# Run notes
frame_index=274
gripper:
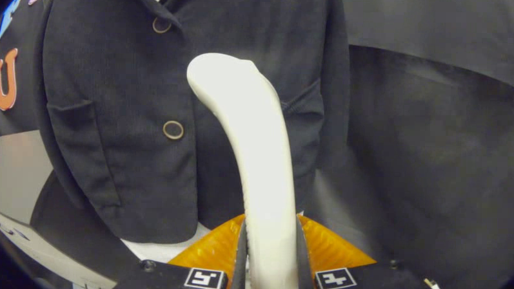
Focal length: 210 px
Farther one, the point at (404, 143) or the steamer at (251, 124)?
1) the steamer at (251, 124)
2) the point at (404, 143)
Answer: 2)
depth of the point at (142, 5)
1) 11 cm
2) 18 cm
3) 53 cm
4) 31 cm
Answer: 1)
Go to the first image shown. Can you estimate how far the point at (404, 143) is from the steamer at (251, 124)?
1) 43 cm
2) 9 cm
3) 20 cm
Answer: 1)
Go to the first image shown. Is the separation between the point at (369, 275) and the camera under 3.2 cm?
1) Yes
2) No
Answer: 2)
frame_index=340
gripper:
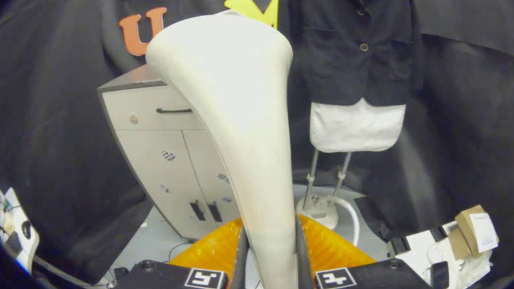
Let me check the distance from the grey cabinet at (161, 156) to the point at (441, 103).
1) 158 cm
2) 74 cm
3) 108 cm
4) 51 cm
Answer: 3)
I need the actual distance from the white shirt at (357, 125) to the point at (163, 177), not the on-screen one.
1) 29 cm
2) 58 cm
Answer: 2)
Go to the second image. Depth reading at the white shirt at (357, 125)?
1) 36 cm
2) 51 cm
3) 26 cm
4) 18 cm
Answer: 2)
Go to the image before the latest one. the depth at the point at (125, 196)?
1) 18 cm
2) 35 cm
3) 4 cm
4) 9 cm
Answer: 1)
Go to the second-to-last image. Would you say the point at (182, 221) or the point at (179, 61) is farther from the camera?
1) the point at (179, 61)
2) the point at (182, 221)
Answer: 2)
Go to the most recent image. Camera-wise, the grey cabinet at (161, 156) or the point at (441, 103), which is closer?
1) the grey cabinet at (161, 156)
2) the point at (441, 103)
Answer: 1)
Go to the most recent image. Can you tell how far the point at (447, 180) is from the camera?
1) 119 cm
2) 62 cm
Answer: 2)
